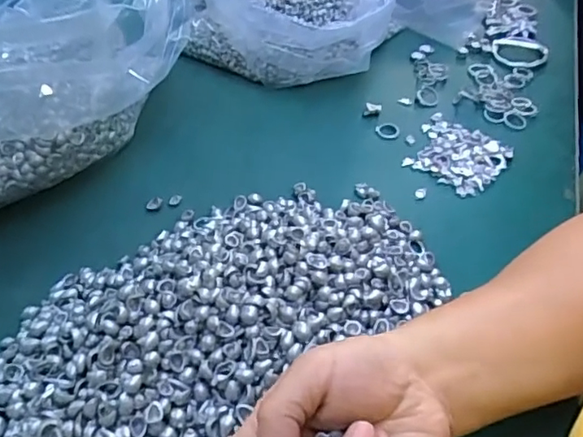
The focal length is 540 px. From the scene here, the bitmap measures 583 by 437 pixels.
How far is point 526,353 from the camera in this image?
0.297 m

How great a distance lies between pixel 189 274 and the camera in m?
0.362

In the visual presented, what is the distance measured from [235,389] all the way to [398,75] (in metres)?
0.379

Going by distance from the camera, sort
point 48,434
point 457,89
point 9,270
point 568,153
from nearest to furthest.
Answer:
point 48,434 → point 9,270 → point 568,153 → point 457,89

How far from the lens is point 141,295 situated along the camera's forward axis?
1.162 ft

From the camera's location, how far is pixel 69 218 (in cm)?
44.0

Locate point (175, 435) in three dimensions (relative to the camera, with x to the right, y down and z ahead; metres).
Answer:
(-0.067, 0.121, 0.313)

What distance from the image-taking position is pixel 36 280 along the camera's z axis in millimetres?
391

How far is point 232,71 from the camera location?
572 millimetres

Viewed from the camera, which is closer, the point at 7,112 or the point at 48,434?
the point at 48,434

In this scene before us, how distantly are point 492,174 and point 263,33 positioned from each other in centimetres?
24.9

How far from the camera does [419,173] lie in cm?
47.9

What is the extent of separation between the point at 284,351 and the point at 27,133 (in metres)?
0.249

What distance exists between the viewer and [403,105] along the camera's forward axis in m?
0.540

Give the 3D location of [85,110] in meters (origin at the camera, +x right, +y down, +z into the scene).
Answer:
(-0.164, -0.086, 0.408)

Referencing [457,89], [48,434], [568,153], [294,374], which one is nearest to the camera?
[294,374]

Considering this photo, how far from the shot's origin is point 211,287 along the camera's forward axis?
0.360 meters

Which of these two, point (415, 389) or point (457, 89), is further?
point (457, 89)

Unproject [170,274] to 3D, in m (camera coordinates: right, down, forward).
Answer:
(-0.085, 0.037, 0.370)

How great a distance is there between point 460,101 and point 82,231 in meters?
0.379

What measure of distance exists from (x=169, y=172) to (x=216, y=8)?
0.589ft

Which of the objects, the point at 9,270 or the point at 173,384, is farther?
the point at 9,270

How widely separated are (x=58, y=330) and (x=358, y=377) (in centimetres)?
20.1
